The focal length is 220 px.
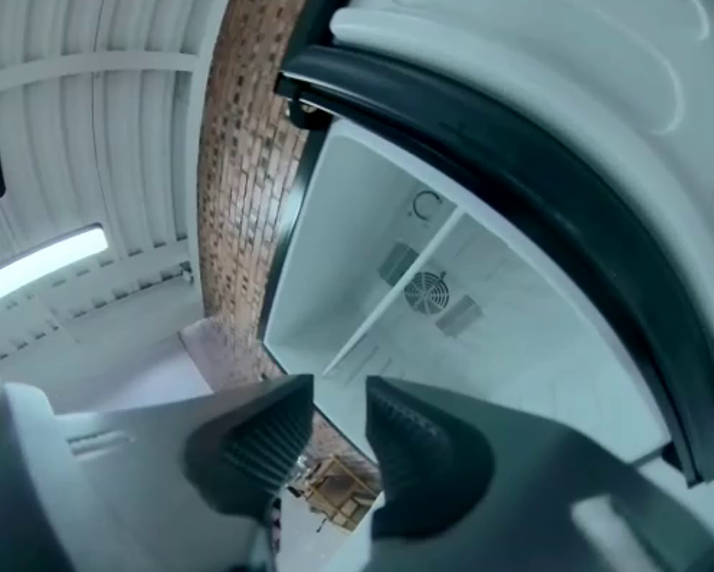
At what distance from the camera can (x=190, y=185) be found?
3.770 ft

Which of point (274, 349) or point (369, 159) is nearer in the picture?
point (369, 159)

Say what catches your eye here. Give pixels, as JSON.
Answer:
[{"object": "thin white shelf", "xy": [370, 333]}]

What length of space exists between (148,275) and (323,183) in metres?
2.45

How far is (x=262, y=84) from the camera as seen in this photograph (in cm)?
55.1

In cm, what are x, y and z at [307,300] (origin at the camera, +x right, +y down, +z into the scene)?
(-7.9, 2.3, 34.2)

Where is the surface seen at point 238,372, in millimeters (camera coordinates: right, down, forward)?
(-1275, 956, 2081)

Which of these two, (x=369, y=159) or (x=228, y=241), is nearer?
(x=369, y=159)

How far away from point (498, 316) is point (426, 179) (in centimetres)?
28.0

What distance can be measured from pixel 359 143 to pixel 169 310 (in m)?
2.37

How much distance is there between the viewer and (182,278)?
6.163 feet

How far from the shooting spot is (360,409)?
13.98 inches

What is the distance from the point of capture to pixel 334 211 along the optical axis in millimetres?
224

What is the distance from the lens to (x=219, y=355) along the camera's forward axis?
2324mm

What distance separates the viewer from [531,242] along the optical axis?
0.358ft

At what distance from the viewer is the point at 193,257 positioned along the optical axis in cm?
157.8

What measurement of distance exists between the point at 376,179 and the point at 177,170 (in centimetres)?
188.4
